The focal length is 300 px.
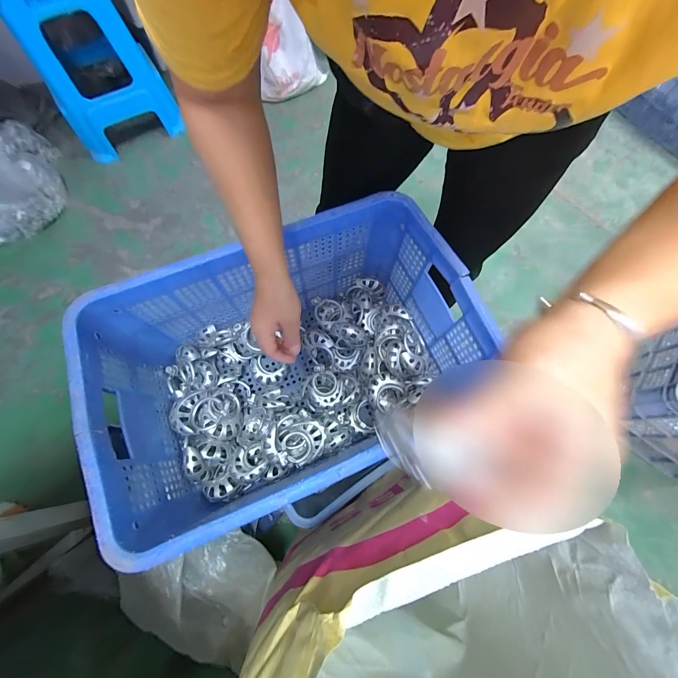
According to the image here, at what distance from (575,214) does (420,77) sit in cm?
131.4

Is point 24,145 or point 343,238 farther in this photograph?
point 24,145

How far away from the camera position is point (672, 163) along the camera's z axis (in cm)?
122.4

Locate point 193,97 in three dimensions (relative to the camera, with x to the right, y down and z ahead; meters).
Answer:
(-0.132, -0.219, 0.271)

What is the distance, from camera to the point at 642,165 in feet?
4.094

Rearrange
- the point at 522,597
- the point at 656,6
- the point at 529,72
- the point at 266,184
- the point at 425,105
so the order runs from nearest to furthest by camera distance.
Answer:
the point at 656,6 → the point at 529,72 → the point at 425,105 → the point at 266,184 → the point at 522,597

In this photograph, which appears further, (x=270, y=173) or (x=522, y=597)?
(x=522, y=597)

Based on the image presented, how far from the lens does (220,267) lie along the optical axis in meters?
0.450

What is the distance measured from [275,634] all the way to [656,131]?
2.078 metres

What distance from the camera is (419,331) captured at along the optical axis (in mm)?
595

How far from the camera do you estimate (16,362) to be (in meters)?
0.883

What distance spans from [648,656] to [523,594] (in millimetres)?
210

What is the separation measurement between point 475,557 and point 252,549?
1.860ft

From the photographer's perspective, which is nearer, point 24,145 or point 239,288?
point 239,288

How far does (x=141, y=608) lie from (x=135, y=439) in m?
0.357

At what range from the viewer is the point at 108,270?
96.4 centimetres

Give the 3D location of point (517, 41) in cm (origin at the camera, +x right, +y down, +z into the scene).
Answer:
(9.5, -15.9, 15.9)

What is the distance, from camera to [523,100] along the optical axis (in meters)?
0.186

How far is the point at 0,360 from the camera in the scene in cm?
86.7

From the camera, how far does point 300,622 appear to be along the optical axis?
0.257 m

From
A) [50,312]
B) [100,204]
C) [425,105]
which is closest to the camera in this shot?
[425,105]

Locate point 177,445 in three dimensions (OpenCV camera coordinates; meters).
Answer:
(-0.280, 0.185, 0.517)

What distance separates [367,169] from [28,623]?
3.792ft
